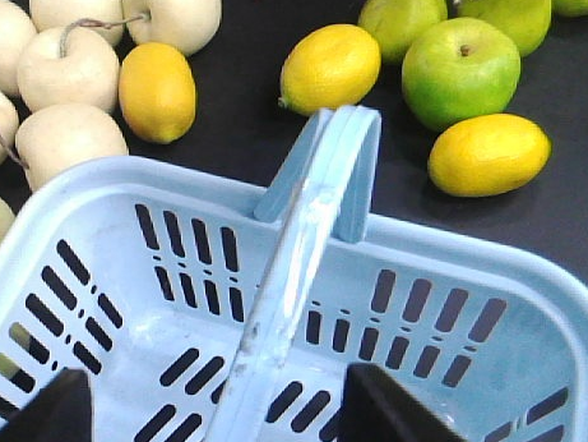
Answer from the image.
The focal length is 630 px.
Query: Compared with panning right, does panning the camera left carry less or more chance of the basket near x=126, y=275 blocking the middle of the view?
Result: more
Query: Were the basket near x=126, y=275 exchanged with an item placed at the very middle of the picture, in which direction, right or left, would the basket near x=126, y=275 be carried?
Result: right
